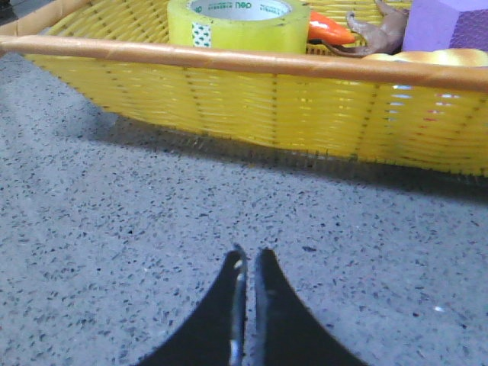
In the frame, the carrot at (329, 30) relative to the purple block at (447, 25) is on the left.
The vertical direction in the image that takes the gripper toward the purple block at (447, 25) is up.
